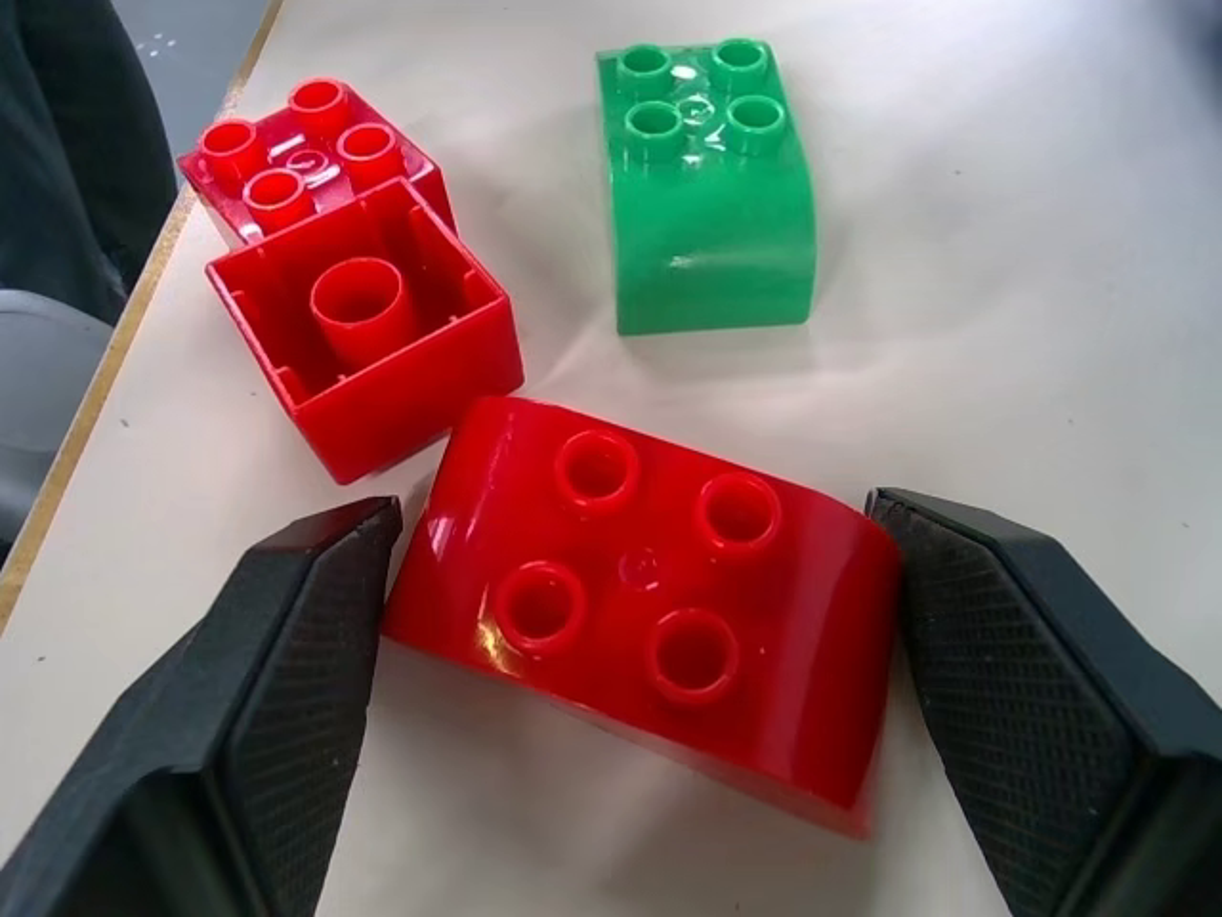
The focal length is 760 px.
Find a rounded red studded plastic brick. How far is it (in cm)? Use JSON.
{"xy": [650, 602], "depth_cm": 7.6}
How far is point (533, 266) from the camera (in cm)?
12.5
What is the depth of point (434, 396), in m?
0.103
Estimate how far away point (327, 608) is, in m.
0.072
